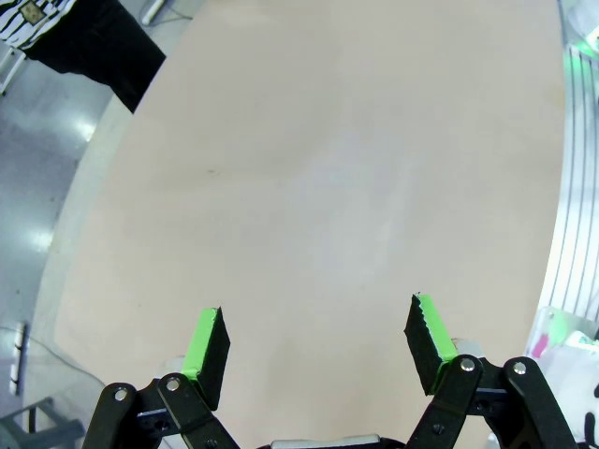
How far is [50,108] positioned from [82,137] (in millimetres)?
519

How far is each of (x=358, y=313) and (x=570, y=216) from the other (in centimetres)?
44.8

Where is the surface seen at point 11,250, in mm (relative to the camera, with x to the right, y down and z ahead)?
(-1797, 130, 1571)

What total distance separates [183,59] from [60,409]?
1914 millimetres

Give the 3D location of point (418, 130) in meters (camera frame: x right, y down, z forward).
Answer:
(0.147, -0.122, 0.388)

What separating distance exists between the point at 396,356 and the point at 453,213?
0.571 ft

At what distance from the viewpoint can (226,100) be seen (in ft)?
1.44

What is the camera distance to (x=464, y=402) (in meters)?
0.08

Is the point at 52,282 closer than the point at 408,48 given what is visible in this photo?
No

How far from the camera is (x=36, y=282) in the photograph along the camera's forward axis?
1495 millimetres

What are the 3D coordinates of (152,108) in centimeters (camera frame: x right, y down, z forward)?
(-22.3, -18.4, 46.0)

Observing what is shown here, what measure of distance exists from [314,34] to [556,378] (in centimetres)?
62.3

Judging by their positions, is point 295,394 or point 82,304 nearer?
point 295,394

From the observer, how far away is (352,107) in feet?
1.34

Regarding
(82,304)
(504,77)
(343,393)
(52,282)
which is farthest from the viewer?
(52,282)

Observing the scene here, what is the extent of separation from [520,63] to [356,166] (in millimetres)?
313

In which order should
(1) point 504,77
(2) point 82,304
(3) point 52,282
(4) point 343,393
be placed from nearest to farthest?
(4) point 343,393 < (1) point 504,77 < (2) point 82,304 < (3) point 52,282

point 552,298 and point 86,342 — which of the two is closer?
point 86,342

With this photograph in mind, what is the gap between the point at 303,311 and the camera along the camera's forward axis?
1.215ft

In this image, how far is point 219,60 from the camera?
1.497ft

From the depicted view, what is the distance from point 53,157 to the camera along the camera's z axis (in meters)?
1.62

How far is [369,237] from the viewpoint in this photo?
14.75 inches

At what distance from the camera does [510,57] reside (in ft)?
1.27
